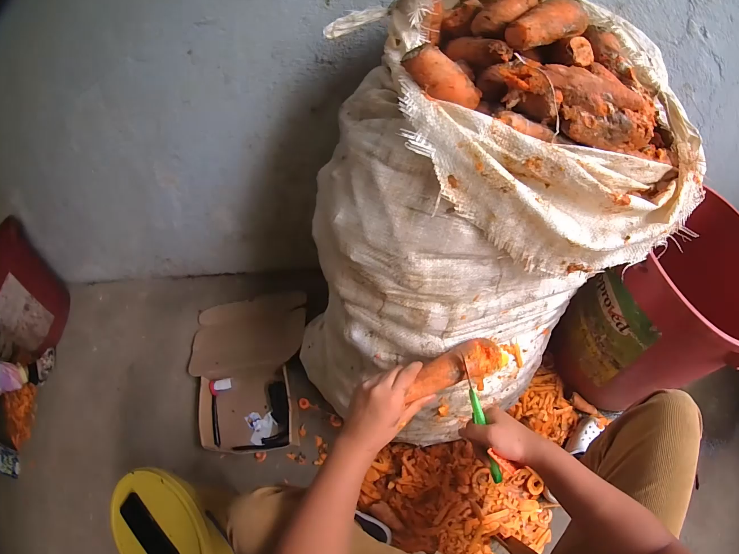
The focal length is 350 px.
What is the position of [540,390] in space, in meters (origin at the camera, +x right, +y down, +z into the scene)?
(0.436, 0.298, 0.794)

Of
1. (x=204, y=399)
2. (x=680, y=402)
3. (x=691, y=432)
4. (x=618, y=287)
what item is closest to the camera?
(x=691, y=432)

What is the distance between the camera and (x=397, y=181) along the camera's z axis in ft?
1.13

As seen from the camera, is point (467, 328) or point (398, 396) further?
point (467, 328)

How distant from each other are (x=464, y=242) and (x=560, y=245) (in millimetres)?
101

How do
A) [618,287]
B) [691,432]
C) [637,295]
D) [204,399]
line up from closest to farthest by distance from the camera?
1. [691,432]
2. [637,295]
3. [618,287]
4. [204,399]

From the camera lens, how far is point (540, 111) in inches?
10.68

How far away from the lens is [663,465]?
0.911 ft

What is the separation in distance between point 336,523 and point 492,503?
493 mm

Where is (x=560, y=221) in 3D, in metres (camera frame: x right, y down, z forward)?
(0.180, -0.057, 0.296)

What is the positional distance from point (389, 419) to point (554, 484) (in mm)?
204

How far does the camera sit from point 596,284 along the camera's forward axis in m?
0.61

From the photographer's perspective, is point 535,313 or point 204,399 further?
point 204,399

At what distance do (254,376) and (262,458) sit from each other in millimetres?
211

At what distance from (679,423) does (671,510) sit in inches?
4.98

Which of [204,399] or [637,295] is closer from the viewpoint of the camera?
[637,295]

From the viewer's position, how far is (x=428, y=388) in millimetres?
395

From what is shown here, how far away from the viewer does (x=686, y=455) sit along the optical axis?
10.50 inches

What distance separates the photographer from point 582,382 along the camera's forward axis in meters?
0.73

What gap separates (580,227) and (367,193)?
0.23m

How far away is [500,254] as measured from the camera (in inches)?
14.19

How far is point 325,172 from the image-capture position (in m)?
0.44

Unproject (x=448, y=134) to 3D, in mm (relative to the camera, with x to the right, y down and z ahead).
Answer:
(65, -127, 285)
